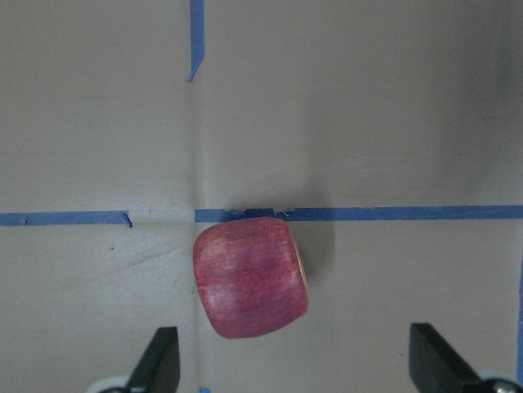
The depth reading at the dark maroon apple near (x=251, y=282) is 9 inches.
